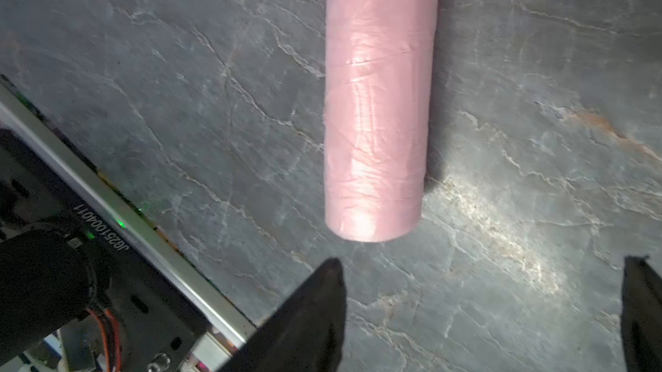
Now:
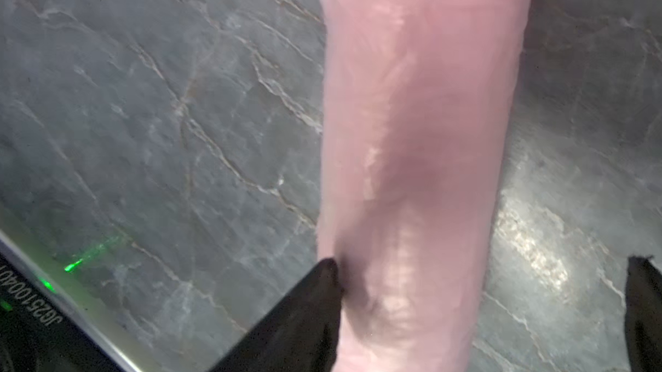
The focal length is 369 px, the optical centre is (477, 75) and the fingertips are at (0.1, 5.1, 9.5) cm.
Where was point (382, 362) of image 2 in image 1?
[366, 182]
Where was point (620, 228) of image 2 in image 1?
[512, 119]
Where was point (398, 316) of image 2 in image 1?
[374, 150]
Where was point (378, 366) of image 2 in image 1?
[364, 185]
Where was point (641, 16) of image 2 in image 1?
out of view
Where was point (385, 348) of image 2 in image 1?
[368, 173]
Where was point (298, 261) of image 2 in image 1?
[306, 172]
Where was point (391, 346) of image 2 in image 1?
[371, 170]
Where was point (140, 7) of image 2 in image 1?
[200, 4]
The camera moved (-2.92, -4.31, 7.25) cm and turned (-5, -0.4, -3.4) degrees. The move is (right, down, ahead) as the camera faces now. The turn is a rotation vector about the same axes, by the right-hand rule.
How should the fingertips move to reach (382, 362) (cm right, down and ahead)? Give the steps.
Match in image 1: (366, 182)
Lens distortion: small
Without the rotation = (366, 182) rotated by (5, 0.4, 3.4) degrees = (366, 141)
Shift in y = 141 − 362 = -221 px
Pixels from centre = 141 − 75 = 66 px
Depth = (focal length × move down − pixels from centre × move ahead) ÷ shift = (369 × (-4.31) − 66 × 7.25) ÷ (-221) = (-1590.39 − 478.5) ÷ (-221) = -2068.89 ÷ (-221) = 9.4 cm
Right of the camera ≈ -2.4 cm
Down from the camera ≈ 6.8 cm
Offset = (right, down, depth) − fingertips = (-2.4, 6.8, 9.4) − (0.1, 5.1, 9.5) = (-2.5, 1.7, -0.1) cm
Would the fingertips close on that exact spot? maybe
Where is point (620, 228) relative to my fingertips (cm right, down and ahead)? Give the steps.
Match in image 1: (512, 119)
Lens distortion: small
Without the rotation = (512, 119) rotated by (5, 0.4, 3.4) degrees = (513, 89)
Shift in y = 89 − 228 = -139 px
Pixels from centre = 89 − 75 = 14 px
Depth = (focal length × move down − pixels from centre × move ahead) ÷ shift = (369 × (-4.31) − 14 × 7.25) ÷ (-139) = (-1590.39 − 101.5) ÷ (-139) = -1691.89 ÷ (-139) = 12.2 cm
Right of the camera ≈ 4.7 cm
Down from the camera ≈ 4.7 cm
Offset = (right, down, depth) − fingertips = (4.7, 4.7, 12.2) − (0.1, 5.1, 9.5) = (4.6, -0.4, 2.7) cm
Would the fingertips close on that exact spot? no
